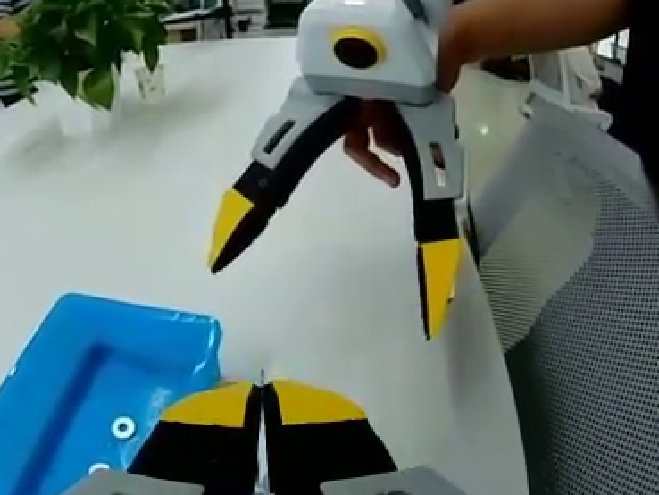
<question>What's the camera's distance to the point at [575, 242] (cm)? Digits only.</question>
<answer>28.9</answer>
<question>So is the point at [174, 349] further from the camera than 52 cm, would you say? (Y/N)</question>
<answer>N</answer>
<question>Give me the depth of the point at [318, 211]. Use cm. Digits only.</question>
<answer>41.0</answer>
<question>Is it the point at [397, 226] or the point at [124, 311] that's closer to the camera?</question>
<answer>point at [124, 311]</answer>
